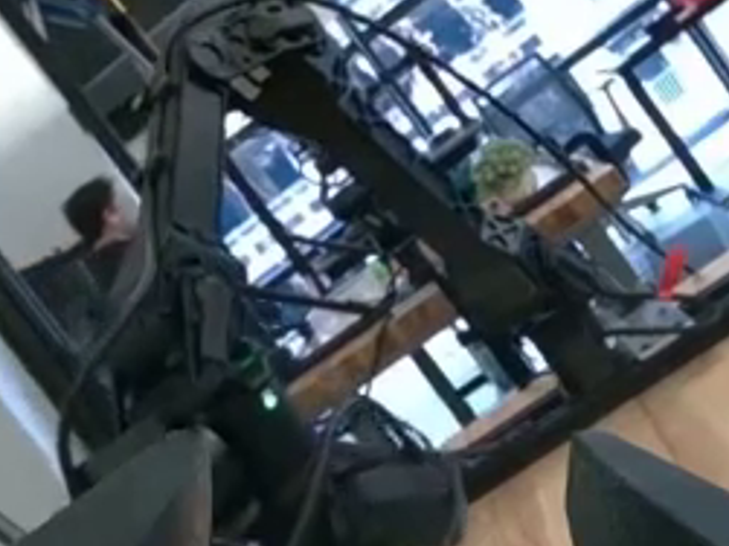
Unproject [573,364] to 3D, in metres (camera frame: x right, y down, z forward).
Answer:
(0.165, 0.073, 0.761)

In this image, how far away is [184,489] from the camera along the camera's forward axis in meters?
0.087

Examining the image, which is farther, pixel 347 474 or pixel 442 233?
pixel 442 233

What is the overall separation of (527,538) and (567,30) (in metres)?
3.833

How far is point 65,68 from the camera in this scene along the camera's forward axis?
2143mm

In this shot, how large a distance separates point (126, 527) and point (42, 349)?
29.39 inches

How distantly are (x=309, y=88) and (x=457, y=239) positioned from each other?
157mm

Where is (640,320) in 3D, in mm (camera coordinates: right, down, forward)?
(225, 40, 786)

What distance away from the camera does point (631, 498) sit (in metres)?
0.091

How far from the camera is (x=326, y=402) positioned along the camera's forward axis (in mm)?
1786

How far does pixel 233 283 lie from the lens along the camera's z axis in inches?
19.45

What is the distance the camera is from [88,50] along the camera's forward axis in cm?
220.3

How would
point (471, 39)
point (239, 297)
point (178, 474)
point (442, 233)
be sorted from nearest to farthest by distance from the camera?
1. point (178, 474)
2. point (239, 297)
3. point (442, 233)
4. point (471, 39)

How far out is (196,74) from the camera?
1.909 ft

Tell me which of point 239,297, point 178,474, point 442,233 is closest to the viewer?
point 178,474

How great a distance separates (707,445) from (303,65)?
36.3cm

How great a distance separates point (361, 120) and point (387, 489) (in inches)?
11.39

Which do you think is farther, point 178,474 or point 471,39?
point 471,39

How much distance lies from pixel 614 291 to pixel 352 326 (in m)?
1.138

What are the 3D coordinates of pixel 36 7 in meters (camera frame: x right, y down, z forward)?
(-0.707, -0.570, 2.031)

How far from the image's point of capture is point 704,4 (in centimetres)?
399.8

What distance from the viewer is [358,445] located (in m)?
0.520
